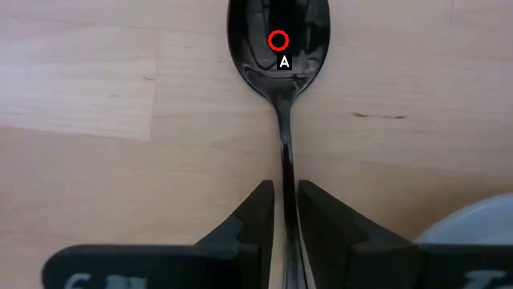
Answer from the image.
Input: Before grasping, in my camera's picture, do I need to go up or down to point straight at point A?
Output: Up
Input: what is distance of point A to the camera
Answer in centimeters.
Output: ~9.1 cm
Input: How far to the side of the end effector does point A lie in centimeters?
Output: Left: 0.3 cm
